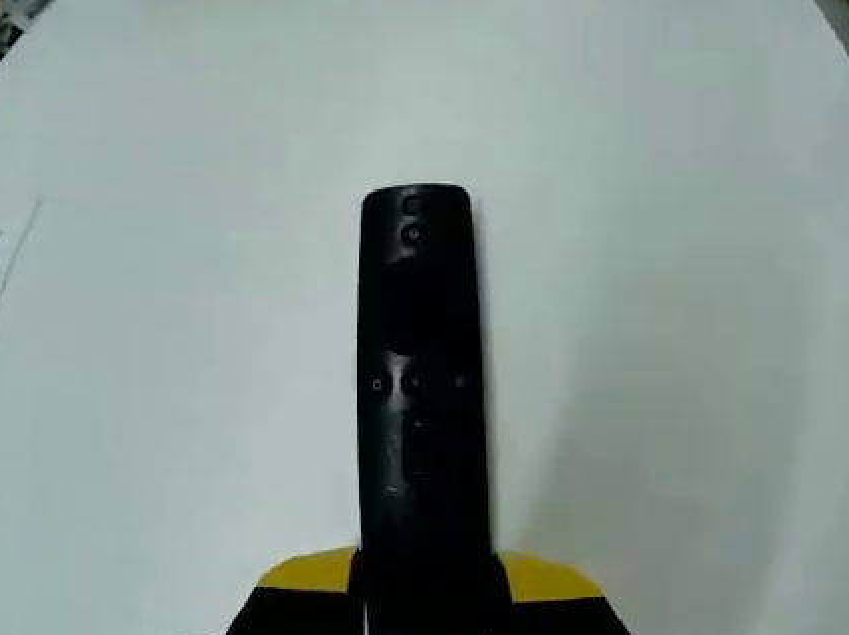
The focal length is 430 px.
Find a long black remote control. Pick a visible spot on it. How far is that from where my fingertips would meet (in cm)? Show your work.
Where the fingertips would meet: pixel (425, 506), depth ≈ 12.4 cm
Long black remote control: pixel (428, 569), depth ≈ 10.5 cm
Ahead = object depth − fingertip depth = 10.5 − 12.4 = -1.9 cm
Right of the fingertips ≈ 0.1 cm
Down from the fingertips ≈ 1.2 cm
Total distance = √(ahead² + right² + down²) = √((-1.9)² + 0.1² + 1.2²) = 2.2 cm
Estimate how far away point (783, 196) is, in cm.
14.7
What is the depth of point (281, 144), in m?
0.164
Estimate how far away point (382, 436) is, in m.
0.117
